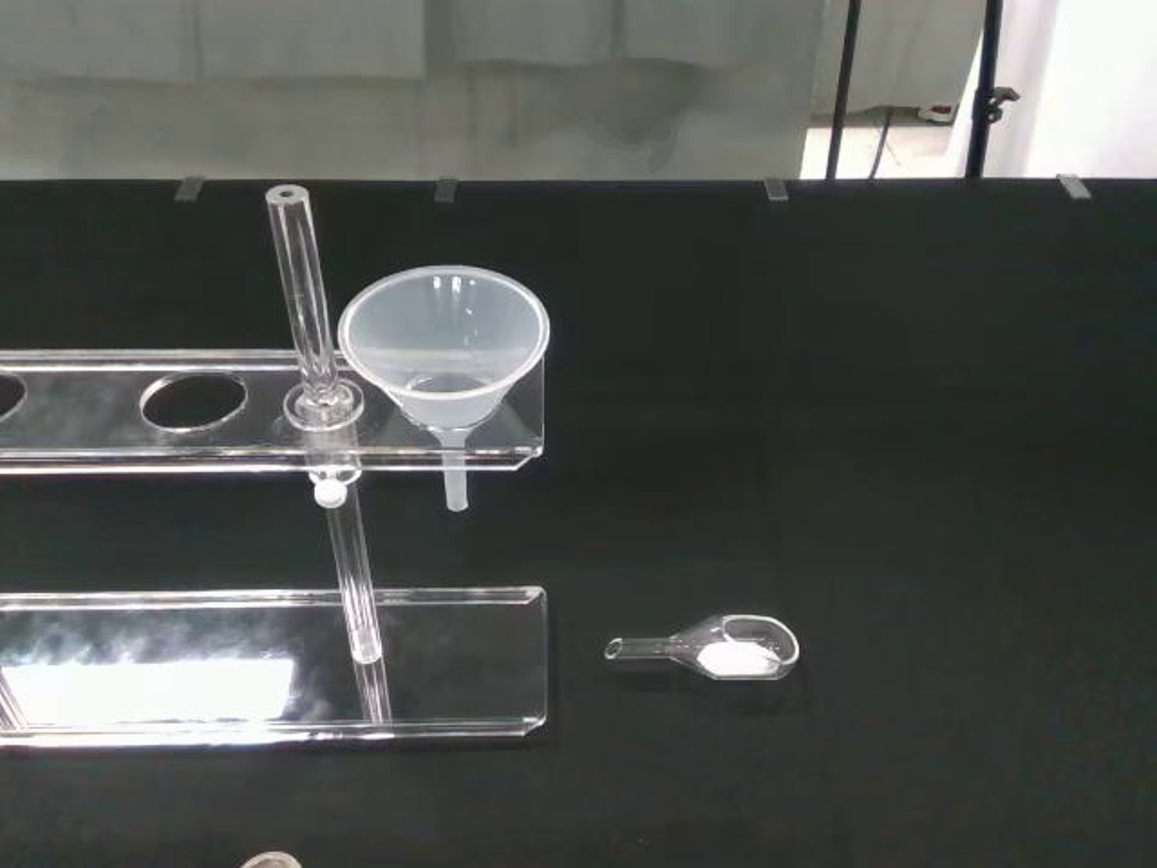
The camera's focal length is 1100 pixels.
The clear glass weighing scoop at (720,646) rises 22mm from the table.
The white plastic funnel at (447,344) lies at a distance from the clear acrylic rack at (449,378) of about 18mm.
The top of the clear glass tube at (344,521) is 124mm above the table.
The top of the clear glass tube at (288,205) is 287mm above the table.
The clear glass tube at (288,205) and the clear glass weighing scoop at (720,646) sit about 337mm from each other.
